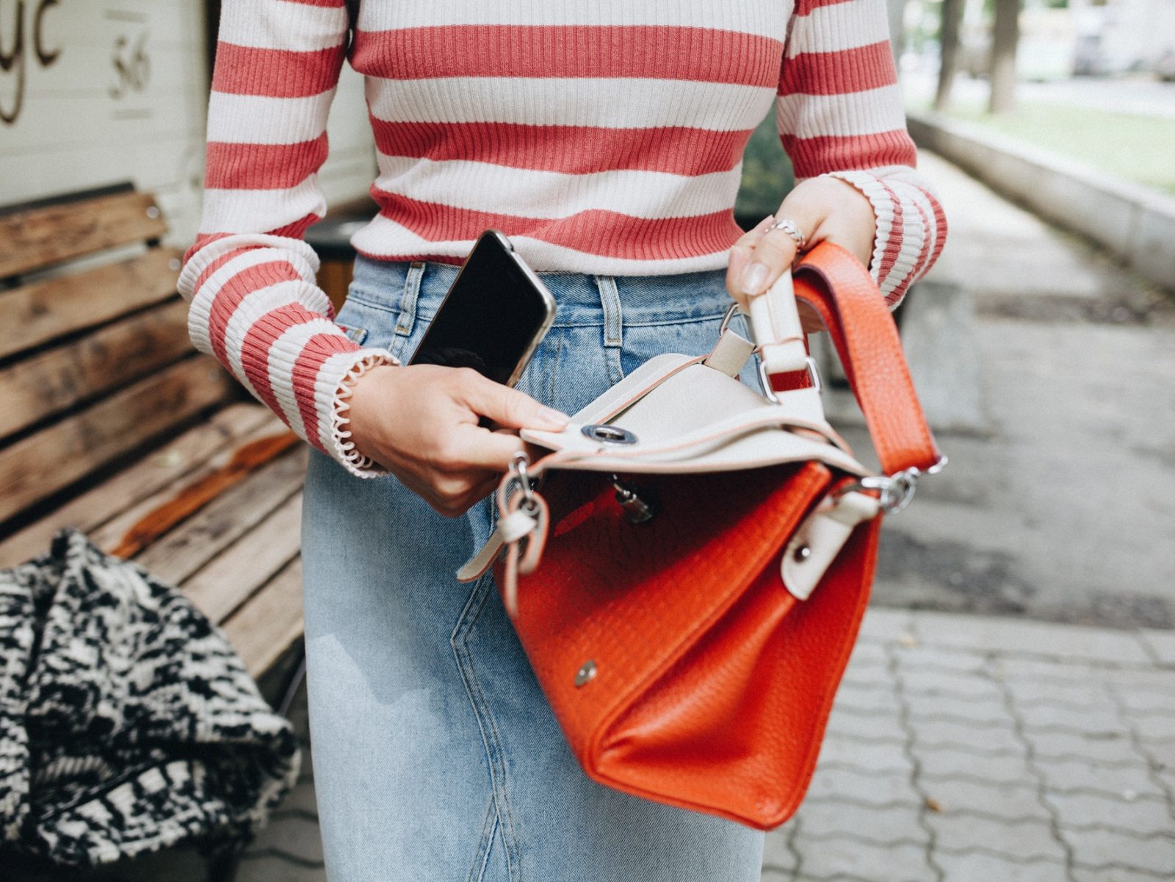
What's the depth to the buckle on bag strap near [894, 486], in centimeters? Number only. 84.7
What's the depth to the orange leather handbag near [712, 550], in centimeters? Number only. 88.7
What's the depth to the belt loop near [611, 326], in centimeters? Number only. 104.6
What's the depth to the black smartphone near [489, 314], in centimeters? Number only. 98.7
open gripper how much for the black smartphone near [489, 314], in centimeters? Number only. 6.3
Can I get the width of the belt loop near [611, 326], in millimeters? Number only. 12
